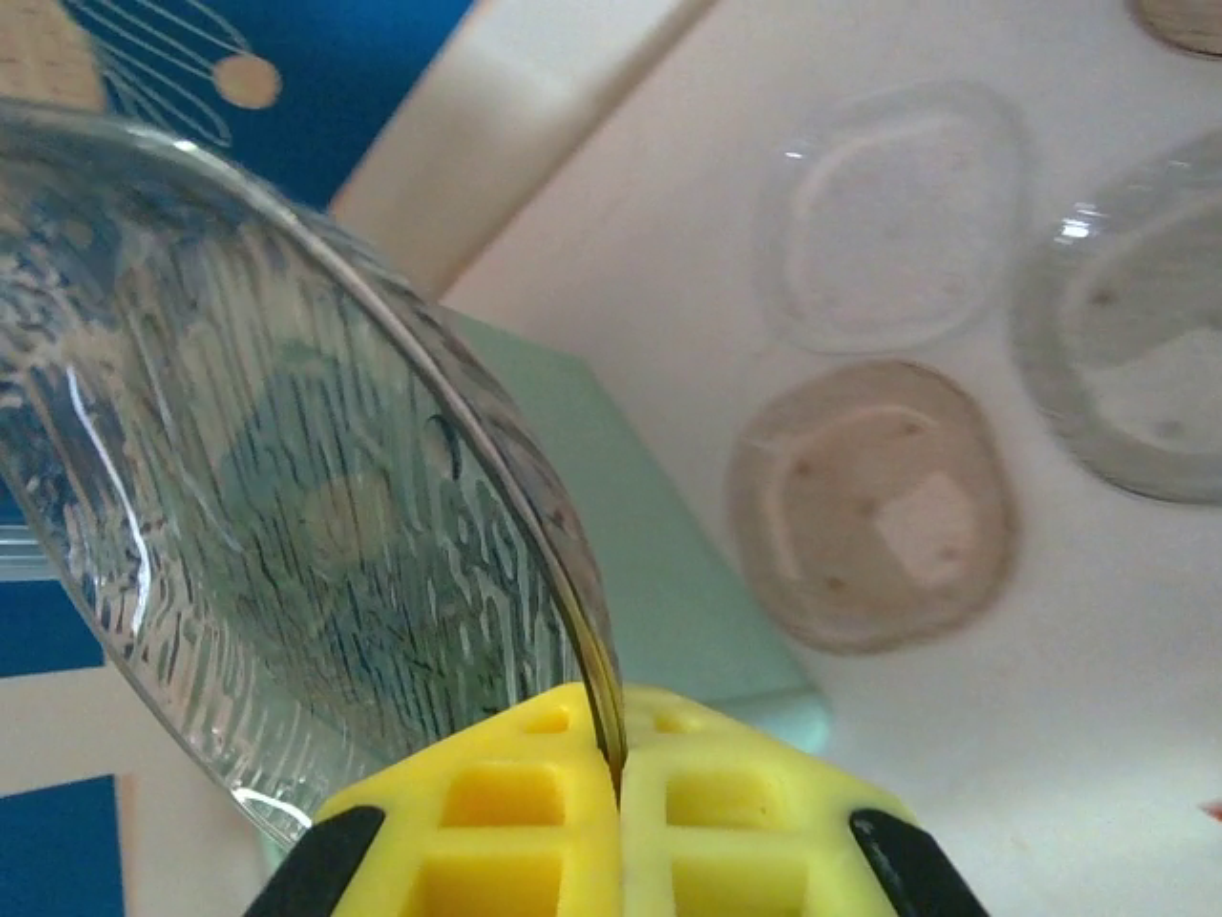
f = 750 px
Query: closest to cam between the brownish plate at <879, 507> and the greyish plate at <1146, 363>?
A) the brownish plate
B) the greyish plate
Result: B)
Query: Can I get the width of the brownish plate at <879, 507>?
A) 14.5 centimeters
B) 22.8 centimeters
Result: A)
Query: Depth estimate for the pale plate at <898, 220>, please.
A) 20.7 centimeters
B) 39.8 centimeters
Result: B)
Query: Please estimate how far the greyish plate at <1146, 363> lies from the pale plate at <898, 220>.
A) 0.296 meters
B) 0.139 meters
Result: B)
